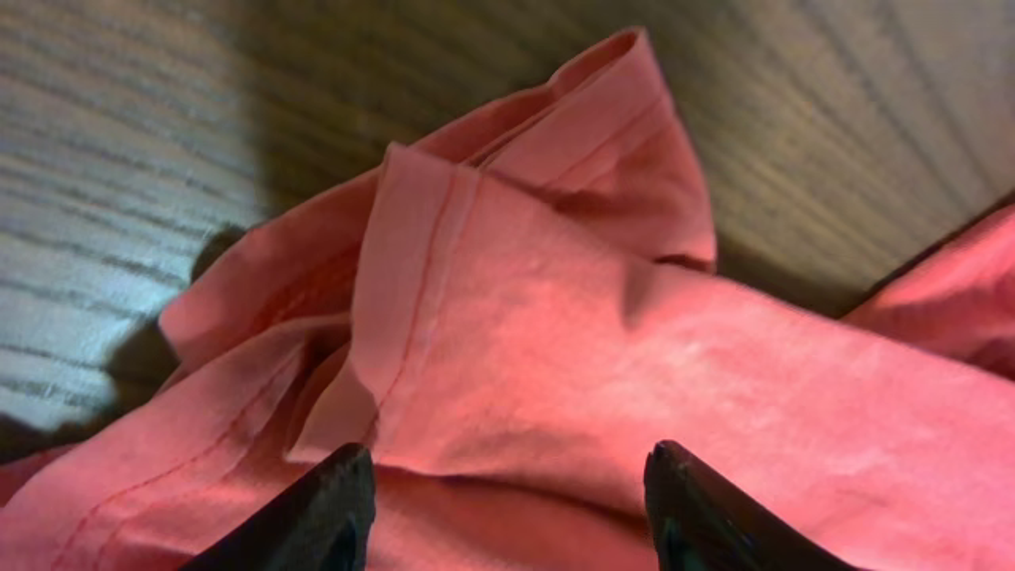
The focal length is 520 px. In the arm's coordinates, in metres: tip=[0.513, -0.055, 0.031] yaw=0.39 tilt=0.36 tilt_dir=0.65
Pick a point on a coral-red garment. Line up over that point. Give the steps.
Coral-red garment: at (452, 319)
Going straight down, the gripper lands at: (463, 386)
Gap right in the picture ≈ -0.002 m
Gap up in the picture ≈ 0.018 m
Picture right, in the arm's axes = (cos(yaw), sin(yaw)) = (cos(0.39), sin(0.39)) = (0.925, 0.380)
Picture up, in the arm's axes = (-sin(yaw), cos(yaw)) = (-0.380, 0.925)
Move = gap right × picture right + gap up × picture up = -0.002 × (0.925, 0.380) + 0.018 × (-0.380, 0.925) = (-0.009, 0.016) m
Goal = tip + move = (0.513, -0.055) + (-0.009, 0.016) = (0.504, -0.039) m
Distance to move = √((-0.009)² + 0.016²) = 0.018 m
Lined up to begin with (within 0.02 m)? 0.018 < 0.02, so yes
